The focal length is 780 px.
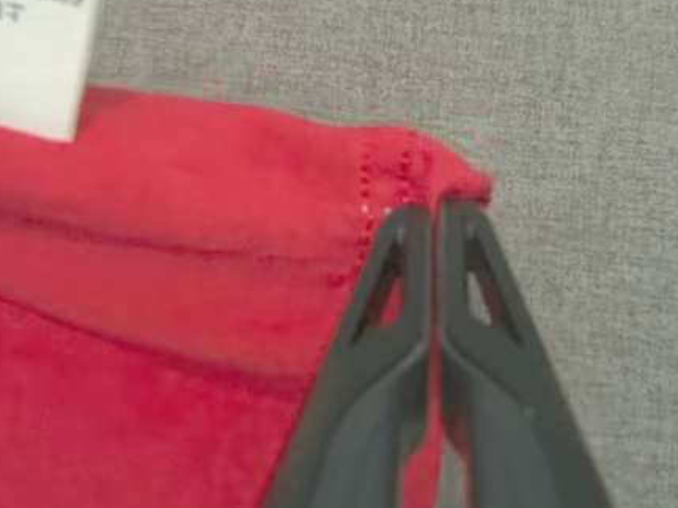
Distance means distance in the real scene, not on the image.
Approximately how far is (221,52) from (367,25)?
1.38 inches

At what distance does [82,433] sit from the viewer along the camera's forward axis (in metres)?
0.17

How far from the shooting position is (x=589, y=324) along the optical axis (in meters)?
0.16

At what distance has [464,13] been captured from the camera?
0.589ft

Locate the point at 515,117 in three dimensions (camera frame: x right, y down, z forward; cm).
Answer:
(4.0, -3.1, 17.2)

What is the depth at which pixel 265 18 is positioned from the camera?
182 millimetres

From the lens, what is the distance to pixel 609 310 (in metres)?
0.16

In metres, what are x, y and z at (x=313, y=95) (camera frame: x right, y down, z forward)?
(-0.006, -0.037, 0.176)

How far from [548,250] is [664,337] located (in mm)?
30

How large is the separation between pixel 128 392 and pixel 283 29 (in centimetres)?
8.8

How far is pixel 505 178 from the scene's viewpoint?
169mm

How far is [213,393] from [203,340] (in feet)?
0.04

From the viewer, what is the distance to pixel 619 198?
166mm

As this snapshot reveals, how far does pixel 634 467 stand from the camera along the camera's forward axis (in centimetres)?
15.5

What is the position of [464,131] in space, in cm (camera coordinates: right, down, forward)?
(2.8, -2.8, 17.2)

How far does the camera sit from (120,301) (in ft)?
0.53
